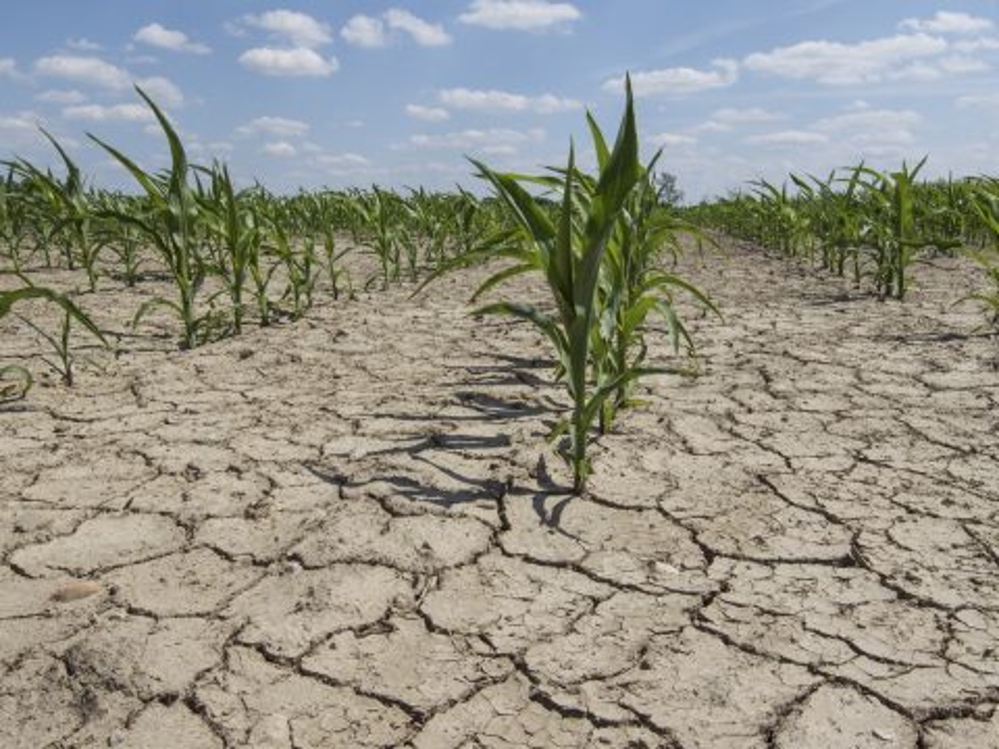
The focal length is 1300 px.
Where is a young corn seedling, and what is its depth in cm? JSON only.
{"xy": [565, 271], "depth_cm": 126.6}
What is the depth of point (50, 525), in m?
1.256
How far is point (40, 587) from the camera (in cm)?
114.1
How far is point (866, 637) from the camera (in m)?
1.063
